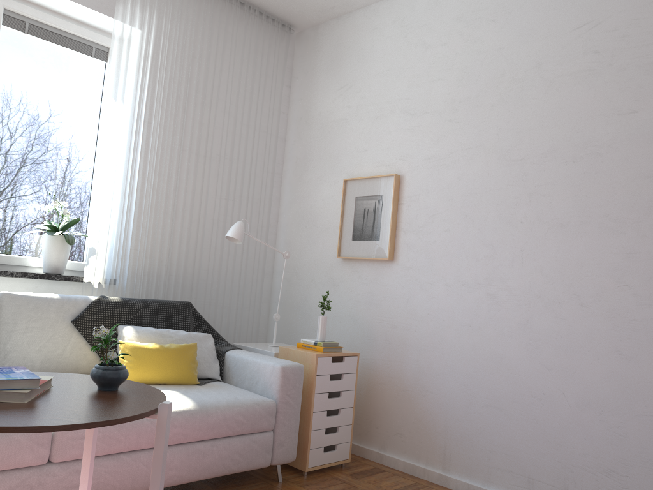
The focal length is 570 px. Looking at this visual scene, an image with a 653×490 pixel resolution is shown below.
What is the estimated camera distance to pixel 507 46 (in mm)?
3039

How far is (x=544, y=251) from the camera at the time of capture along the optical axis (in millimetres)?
2780

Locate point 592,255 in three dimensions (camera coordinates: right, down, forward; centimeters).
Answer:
(123, 0, 262)

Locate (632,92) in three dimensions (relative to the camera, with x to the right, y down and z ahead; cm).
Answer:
(139, -74, 257)

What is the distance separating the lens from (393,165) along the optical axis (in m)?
3.51

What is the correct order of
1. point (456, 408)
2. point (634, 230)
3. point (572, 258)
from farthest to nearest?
point (456, 408) > point (572, 258) > point (634, 230)

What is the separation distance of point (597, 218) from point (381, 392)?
1.56 m

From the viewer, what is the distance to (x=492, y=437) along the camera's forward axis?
9.40 ft

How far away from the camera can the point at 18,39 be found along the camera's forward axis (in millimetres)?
3171

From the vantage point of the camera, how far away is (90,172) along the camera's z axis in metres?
3.47

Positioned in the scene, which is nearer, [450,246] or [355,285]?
[450,246]

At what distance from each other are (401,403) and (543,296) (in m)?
1.04

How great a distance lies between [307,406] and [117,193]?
1.62 m

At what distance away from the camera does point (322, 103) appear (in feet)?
13.2

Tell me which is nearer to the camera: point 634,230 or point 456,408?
point 634,230

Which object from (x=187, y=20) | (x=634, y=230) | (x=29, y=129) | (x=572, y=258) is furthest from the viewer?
(x=187, y=20)

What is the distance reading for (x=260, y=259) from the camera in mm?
4028

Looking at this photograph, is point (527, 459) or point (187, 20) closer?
point (527, 459)

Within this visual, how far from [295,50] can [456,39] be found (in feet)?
4.76

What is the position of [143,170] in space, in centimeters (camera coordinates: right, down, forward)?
(-109, -50, 336)

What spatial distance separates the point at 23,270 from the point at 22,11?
144 centimetres

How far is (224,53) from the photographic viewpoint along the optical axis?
12.4 ft

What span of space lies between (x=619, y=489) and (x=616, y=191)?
51.6 inches
